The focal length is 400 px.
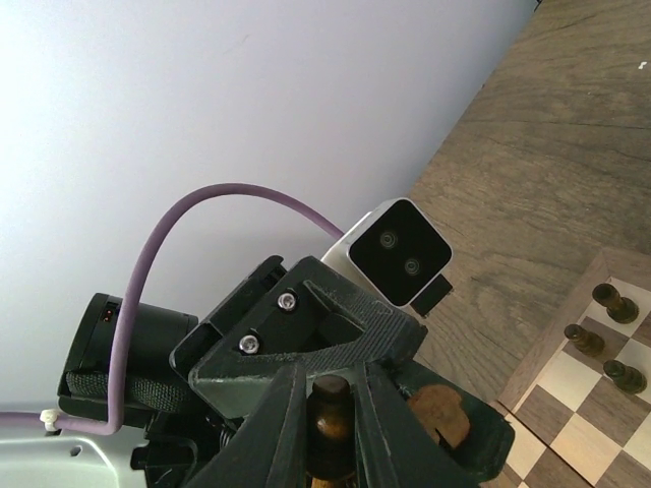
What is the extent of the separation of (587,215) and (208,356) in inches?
13.60

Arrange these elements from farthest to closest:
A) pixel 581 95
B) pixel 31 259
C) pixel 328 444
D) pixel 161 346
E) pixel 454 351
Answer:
pixel 31 259 > pixel 581 95 > pixel 454 351 > pixel 161 346 > pixel 328 444

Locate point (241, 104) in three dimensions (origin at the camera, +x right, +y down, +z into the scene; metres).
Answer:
(-0.112, -0.191, 0.542)

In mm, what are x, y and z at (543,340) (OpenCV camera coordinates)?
(165, 72, 296)

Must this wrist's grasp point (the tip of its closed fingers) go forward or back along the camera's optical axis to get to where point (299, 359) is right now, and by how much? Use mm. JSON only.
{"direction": "forward", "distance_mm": 22}

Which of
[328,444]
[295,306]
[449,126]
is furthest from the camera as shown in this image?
[449,126]

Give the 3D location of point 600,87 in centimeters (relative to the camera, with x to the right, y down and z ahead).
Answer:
(28.1, -15.8, 39.8)

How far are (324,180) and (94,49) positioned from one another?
340mm

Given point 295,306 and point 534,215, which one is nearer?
point 295,306

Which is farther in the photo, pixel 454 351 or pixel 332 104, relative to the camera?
pixel 332 104

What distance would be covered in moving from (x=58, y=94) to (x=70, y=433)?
414 millimetres

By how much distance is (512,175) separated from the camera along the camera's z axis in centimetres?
43.7

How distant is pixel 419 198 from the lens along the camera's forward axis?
1.824ft

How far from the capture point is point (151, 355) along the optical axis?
0.20m

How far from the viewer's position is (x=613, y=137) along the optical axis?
359 mm

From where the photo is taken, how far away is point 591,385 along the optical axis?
25.6cm

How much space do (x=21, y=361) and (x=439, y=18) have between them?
0.79 m

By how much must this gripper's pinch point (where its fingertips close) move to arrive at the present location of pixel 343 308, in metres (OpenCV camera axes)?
(0.005, -0.014, 0.033)

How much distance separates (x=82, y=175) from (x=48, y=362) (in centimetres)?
28.6

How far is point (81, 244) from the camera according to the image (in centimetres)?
53.9

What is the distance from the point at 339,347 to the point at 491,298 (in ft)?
1.03

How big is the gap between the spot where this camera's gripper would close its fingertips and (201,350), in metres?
0.08

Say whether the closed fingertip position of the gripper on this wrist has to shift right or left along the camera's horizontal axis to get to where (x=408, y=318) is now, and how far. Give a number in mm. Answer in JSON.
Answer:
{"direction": "right", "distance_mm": 21}

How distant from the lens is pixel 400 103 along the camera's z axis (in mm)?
610

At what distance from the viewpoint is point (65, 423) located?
9.16 inches

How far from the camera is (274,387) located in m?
0.08

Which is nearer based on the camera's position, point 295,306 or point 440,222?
point 295,306
